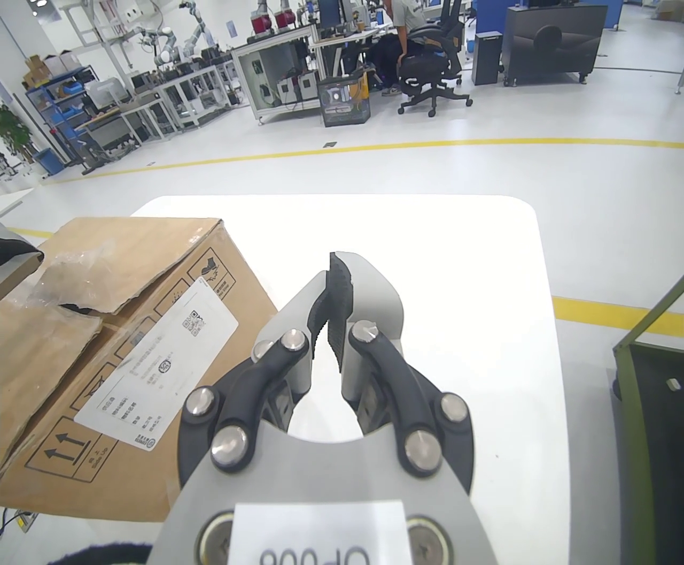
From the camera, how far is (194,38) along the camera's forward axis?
4.07 meters

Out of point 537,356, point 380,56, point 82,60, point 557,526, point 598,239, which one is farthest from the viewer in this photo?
point 82,60

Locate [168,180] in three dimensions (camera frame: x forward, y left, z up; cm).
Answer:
(271.9, 176.4, 99.9)

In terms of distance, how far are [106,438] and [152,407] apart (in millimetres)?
35

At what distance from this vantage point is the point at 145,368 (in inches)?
7.66

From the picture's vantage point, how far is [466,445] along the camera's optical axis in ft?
0.20

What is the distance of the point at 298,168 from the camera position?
2.20 meters

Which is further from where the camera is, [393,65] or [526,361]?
[393,65]

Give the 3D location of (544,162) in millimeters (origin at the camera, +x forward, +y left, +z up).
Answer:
(1504, -1340, 695)

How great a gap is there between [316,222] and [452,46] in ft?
8.97

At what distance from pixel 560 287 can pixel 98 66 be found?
745.0 cm

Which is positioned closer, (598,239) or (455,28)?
(598,239)

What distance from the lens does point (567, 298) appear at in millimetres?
892

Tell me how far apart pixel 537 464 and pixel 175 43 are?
240.14 inches

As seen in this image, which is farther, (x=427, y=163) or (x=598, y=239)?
(x=427, y=163)

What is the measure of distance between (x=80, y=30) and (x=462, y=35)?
235.84 inches

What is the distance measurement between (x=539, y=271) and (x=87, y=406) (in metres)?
0.46

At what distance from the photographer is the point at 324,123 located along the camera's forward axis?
2740 millimetres

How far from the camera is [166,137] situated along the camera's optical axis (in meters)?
4.15

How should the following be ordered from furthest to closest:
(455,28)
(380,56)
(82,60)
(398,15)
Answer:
(82,60)
(380,56)
(398,15)
(455,28)

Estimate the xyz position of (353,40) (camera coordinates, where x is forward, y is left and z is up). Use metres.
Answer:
(2.367, -0.215, 2.264)

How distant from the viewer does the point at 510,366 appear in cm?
24.5

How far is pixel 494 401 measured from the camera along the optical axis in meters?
0.23
